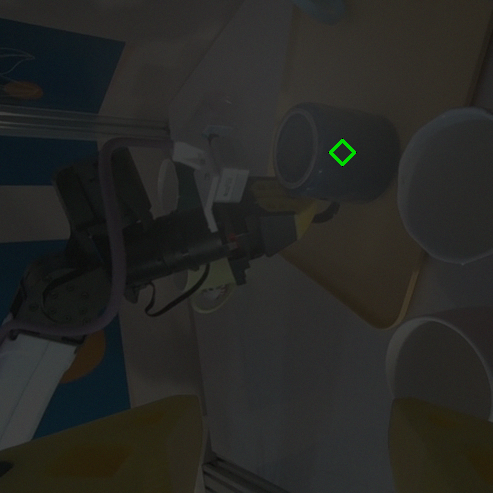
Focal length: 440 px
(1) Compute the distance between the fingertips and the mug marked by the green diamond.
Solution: About 0.307 m
